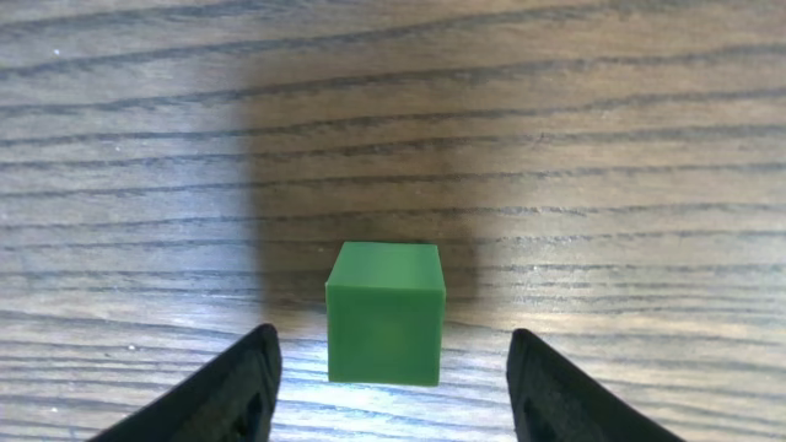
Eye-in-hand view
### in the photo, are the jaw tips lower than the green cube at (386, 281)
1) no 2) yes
2

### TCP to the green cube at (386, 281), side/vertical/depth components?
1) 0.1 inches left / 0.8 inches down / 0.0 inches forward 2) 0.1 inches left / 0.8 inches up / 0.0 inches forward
2

